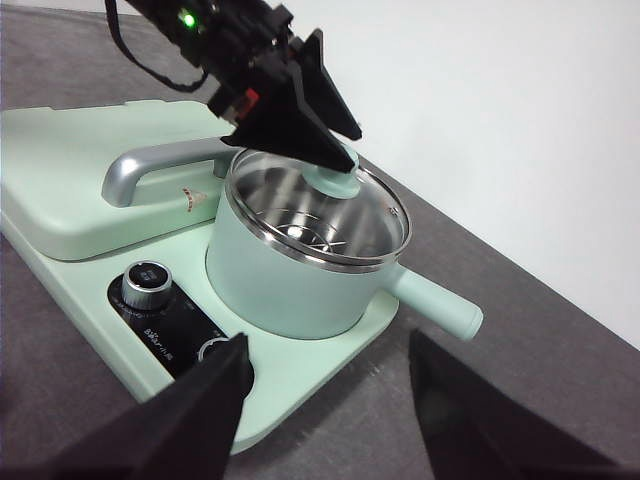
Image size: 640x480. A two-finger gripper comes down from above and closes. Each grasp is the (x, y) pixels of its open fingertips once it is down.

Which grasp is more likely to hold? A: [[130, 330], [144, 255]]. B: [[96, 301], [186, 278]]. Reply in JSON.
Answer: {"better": "A", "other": "blocked"}

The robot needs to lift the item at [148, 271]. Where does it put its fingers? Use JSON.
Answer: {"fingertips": [[111, 292], [177, 288]]}

